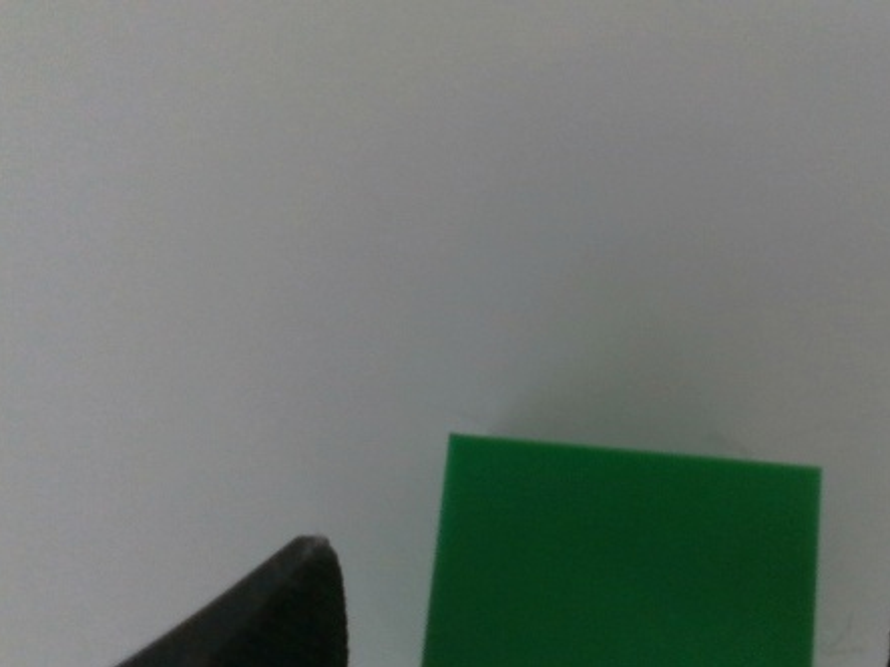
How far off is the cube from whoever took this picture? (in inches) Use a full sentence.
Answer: The cube has a depth from the camera of 4.8 inches.
